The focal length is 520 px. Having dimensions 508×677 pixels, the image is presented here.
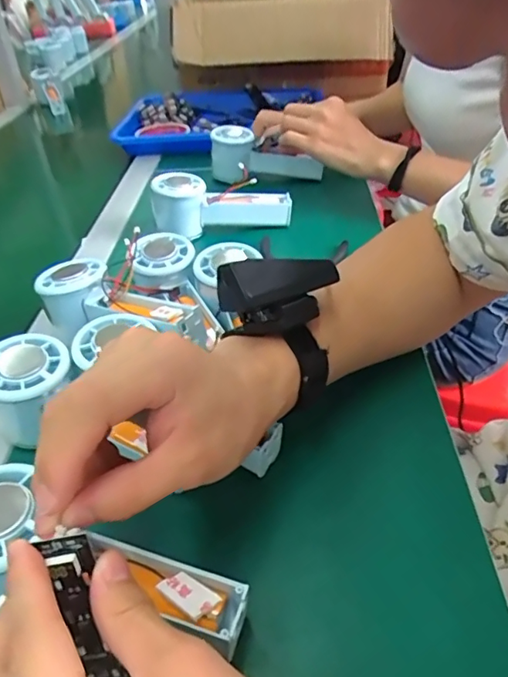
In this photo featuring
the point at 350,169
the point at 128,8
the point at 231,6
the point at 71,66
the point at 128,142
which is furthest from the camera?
the point at 128,8

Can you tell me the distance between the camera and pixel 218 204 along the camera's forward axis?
56.4cm

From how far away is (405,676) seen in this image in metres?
0.25

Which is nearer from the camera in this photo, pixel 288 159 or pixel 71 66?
pixel 288 159

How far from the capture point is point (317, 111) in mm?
570

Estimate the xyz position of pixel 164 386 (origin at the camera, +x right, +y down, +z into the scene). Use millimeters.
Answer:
(-38, 20, 217)

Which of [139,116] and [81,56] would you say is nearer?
[139,116]

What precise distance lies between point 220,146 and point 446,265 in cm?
41.3

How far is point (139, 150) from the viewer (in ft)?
2.64

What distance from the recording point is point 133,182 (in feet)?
2.45

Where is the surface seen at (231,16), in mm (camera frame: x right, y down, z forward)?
(-39, -551, 886)

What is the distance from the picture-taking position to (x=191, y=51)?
88.3cm

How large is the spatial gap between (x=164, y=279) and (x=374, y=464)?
21.9cm

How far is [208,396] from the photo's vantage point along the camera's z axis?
232mm

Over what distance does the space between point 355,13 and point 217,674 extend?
3.226ft

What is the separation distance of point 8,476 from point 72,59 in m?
1.58

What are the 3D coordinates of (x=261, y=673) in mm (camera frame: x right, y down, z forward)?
(3, 159, 246)

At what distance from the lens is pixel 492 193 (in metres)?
0.34

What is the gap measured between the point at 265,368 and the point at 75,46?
5.368 feet

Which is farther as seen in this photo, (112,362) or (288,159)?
(288,159)

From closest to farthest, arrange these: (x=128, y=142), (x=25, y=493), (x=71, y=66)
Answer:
(x=25, y=493), (x=128, y=142), (x=71, y=66)

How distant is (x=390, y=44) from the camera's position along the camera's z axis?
873 mm

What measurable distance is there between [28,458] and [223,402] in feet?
0.60
